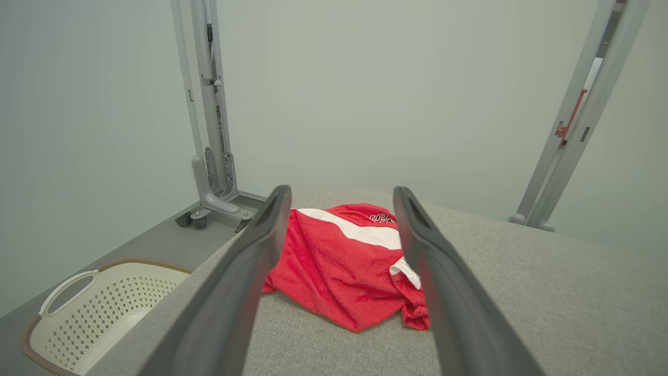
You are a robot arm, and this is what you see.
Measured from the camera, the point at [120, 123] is sixty-three centimetres away.
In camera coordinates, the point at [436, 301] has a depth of seven centimetres.
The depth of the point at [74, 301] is fifty centimetres.
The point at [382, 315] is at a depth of twenty-five centimetres.
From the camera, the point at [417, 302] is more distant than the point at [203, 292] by eighteen centimetres.
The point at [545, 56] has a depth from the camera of fifty-five centimetres.
